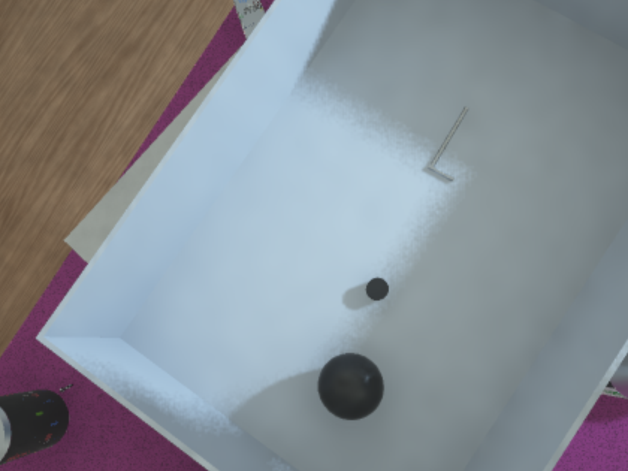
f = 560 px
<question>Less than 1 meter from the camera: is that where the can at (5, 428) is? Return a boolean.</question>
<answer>True</answer>
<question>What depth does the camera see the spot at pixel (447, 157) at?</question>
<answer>Around 0.647 meters</answer>
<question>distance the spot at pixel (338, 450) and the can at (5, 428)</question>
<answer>Around 0.332 meters</answer>
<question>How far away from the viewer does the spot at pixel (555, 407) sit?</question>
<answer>Around 0.479 meters</answer>
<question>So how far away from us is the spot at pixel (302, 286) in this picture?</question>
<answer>Around 0.628 meters</answer>
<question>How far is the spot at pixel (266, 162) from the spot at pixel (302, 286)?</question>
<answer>Around 0.151 meters</answer>
